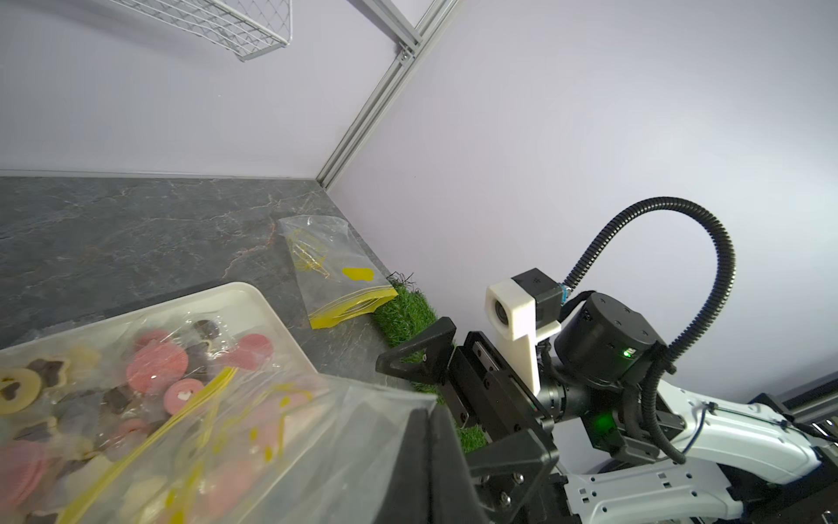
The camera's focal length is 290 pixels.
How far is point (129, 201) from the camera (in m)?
0.398
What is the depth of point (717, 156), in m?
0.549
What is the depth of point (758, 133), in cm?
52.4
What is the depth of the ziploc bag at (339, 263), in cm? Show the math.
Actual span ≈ 20.0 cm
Endpoints: (325, 216), (356, 316)
Span in pixels = √((356 − 325)² + (316 − 216)²) = 105 px
Distance from the camera = focal length × actual span / span in pixels = 290 × 20.0 / 105 = 55.2 cm
